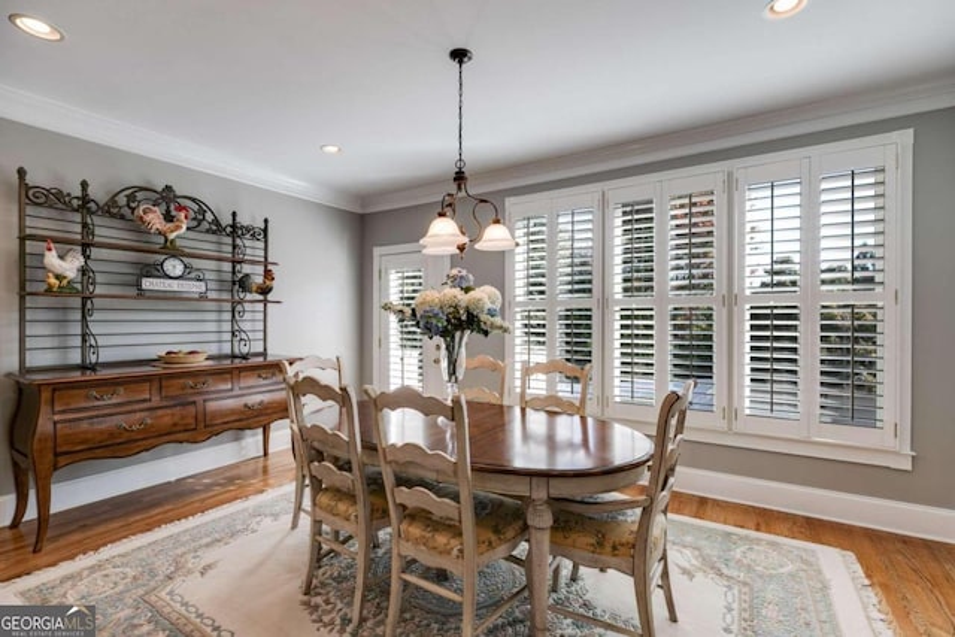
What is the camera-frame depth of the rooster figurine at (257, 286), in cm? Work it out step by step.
Edge pixels: (237, 281), (274, 281)
Physical size across the view ~ 32.7 cm
Apparent size = 274 - 237 = 37 px
Focal length ~ 470 px
Distance from the camera = focal length * physical size / apparent size = 470 * 32.7 / 37 = 415.4 cm
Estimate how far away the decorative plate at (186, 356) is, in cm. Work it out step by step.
Edge pixels: (158, 357), (208, 356)
Physical size across the view ~ 35.9 cm
Apparent size = sqrt((208 - 158)**2 + (357 - 356)**2) = 50 px
Distance from the camera = focal length * physical size / apparent size = 470 * 35.9 / 50 = 337.5 cm
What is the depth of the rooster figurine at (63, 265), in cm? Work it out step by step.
Edge pixels: (50, 239), (50, 291)
Physical size across the view ~ 32.7 cm
Apparent size = 291 - 239 = 52 px
Distance from the camera = focal length * physical size / apparent size = 470 * 32.7 / 52 = 295.6 cm
